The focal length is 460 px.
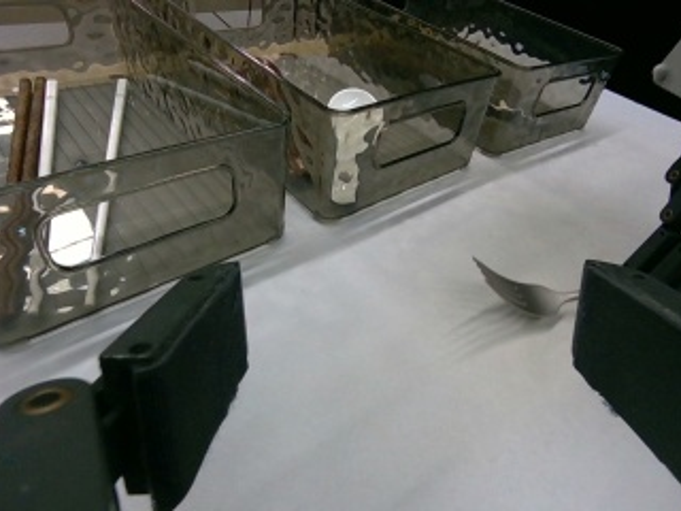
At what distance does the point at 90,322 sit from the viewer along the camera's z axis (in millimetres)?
224

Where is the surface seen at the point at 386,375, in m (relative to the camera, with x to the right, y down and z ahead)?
(0.022, 0.057, 0.217)

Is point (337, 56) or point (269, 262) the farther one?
point (337, 56)

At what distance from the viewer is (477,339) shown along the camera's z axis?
0.24m

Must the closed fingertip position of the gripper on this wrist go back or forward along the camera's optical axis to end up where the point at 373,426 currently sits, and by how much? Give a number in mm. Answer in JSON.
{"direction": "forward", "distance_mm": 85}

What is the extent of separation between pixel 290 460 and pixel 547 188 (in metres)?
0.29

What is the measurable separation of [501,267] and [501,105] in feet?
0.49

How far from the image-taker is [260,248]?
27.2 centimetres

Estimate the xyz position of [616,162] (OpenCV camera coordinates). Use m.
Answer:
(0.252, -0.085, 0.403)

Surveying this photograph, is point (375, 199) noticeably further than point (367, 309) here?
Yes

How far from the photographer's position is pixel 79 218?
10.81 inches

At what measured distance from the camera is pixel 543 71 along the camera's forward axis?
34.4 cm

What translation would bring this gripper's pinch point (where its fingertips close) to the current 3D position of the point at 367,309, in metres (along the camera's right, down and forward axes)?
(-0.003, 0.021, 0.133)

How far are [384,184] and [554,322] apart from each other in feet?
0.44

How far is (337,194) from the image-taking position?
0.921 ft

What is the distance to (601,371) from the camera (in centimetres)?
8.8

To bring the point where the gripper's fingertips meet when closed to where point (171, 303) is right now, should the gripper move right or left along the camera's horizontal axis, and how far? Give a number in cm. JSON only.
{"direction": "left", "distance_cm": 4.7}

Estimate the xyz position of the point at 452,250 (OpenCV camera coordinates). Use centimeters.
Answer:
(7.1, -0.3, 28.9)

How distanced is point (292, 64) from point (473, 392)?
1.275 ft

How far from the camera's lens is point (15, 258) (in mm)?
186

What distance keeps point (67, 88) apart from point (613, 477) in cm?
45.5

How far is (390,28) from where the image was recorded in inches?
16.42

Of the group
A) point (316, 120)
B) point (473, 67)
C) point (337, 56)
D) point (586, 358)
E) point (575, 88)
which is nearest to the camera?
point (586, 358)

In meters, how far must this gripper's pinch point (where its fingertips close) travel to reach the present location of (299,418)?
0.11

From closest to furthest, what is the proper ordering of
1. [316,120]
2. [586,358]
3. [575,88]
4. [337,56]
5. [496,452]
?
[586,358] < [496,452] < [316,120] < [575,88] < [337,56]

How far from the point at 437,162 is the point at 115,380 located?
0.29 m
